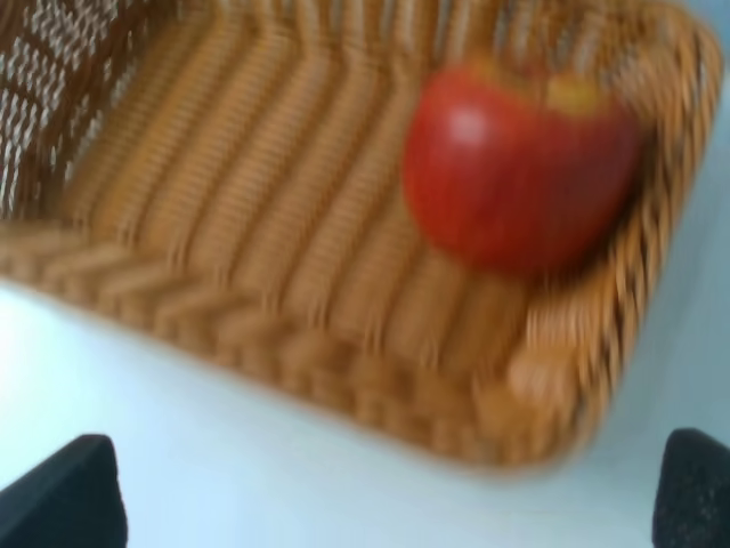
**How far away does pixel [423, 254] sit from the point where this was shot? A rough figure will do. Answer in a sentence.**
Pixel [423, 254] appears at a camera distance of 31cm.

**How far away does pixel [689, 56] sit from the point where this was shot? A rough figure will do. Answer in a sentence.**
Pixel [689, 56] appears at a camera distance of 25cm.

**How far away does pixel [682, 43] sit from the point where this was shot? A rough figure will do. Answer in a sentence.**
Pixel [682, 43] appears at a camera distance of 26cm.

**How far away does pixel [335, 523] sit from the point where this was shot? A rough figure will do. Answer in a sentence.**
Pixel [335, 523] appears at a camera distance of 28cm.

